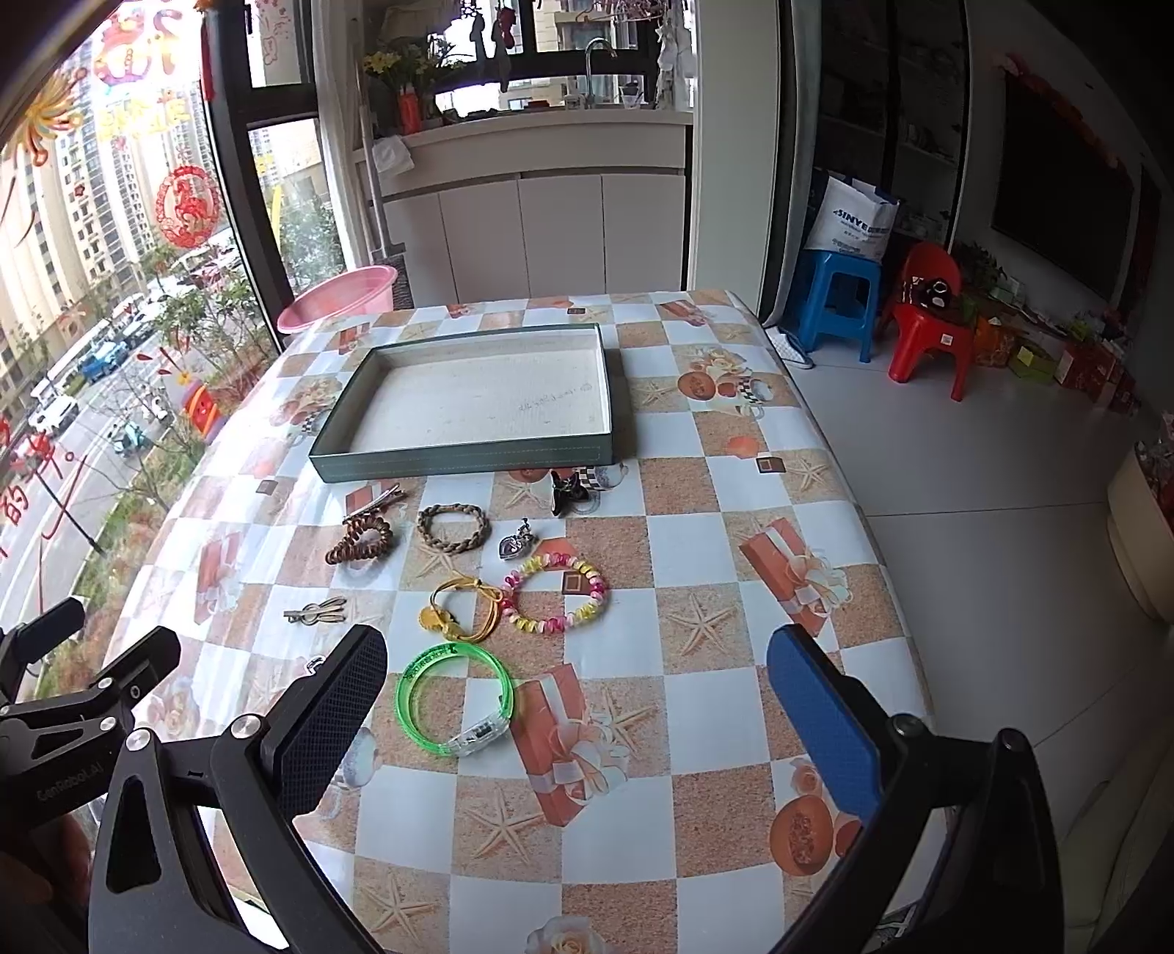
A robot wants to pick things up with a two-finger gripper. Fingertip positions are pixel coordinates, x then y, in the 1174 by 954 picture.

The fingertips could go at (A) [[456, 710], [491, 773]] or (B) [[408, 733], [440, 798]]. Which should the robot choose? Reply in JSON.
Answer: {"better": "A", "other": "slips"}

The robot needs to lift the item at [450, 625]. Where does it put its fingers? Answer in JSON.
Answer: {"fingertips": [[397, 670], [526, 688]]}

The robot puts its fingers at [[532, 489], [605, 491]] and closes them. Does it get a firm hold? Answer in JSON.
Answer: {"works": true}

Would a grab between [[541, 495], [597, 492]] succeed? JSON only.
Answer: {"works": true}

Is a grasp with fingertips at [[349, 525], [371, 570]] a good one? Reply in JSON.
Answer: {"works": true}

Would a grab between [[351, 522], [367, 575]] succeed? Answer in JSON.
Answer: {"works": true}

